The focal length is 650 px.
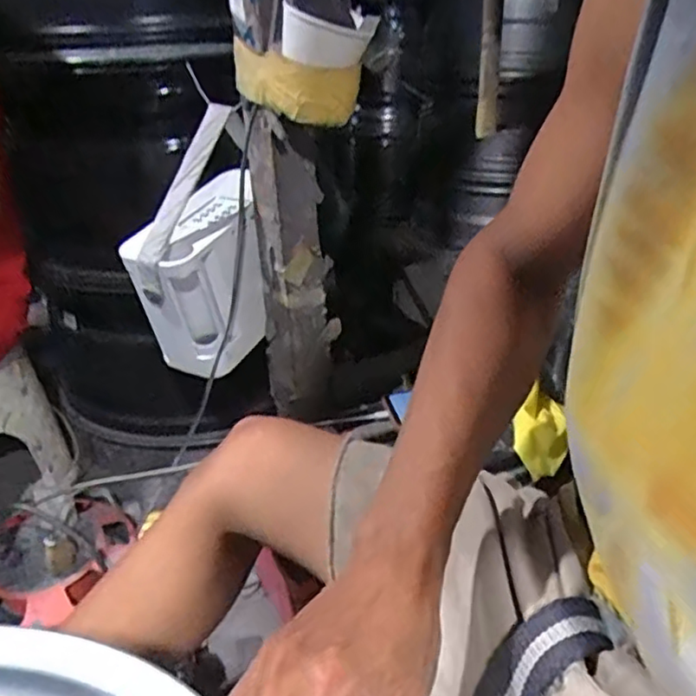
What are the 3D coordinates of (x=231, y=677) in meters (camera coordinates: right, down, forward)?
(-0.126, 0.357, 0.698)

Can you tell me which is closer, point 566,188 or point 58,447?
point 566,188

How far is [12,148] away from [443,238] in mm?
899

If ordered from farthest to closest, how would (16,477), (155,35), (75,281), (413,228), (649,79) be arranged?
(413,228), (16,477), (75,281), (155,35), (649,79)

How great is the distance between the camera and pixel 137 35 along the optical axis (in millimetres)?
684

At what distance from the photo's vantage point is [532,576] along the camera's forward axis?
0.403 m

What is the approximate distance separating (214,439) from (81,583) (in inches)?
14.16

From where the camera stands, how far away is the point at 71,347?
1017mm

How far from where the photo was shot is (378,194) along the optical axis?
1.424 meters

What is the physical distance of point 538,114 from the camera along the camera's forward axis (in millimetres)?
1237

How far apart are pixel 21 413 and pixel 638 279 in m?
0.830

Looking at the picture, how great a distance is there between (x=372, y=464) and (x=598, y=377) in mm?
270

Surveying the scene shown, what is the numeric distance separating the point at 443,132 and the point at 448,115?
0.032 metres

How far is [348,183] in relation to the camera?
134.2cm

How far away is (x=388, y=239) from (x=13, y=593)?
94.7 centimetres

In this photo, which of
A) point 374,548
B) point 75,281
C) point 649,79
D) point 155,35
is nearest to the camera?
point 649,79

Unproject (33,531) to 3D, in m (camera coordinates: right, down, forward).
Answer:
(-0.368, 0.215, 0.754)

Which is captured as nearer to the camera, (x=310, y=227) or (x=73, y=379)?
(x=310, y=227)

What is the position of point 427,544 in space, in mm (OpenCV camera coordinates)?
(42, 105, 344)

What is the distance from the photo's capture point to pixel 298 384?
2.554 feet

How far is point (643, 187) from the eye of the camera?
0.264 m

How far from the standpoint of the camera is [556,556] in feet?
1.349

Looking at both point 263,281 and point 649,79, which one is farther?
point 263,281
